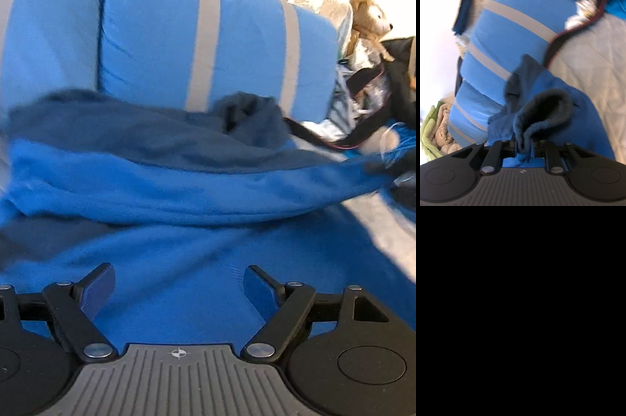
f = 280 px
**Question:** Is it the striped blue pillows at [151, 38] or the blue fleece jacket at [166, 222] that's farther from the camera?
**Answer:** The striped blue pillows.

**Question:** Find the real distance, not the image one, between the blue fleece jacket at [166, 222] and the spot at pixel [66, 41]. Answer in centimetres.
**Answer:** Around 34.3 centimeters.

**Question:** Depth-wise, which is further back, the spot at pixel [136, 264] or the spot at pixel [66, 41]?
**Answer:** The spot at pixel [66, 41].

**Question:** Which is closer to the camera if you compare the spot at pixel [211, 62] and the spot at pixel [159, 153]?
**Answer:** The spot at pixel [159, 153].

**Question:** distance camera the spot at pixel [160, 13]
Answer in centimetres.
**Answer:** Around 38.6 centimeters.

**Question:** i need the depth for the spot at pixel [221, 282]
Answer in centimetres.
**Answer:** Around 25.2 centimeters.

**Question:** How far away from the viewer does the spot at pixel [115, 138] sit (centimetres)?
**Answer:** Around 31.2 centimeters.

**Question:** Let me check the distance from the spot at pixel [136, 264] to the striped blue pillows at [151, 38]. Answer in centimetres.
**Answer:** Around 38.4 centimeters.

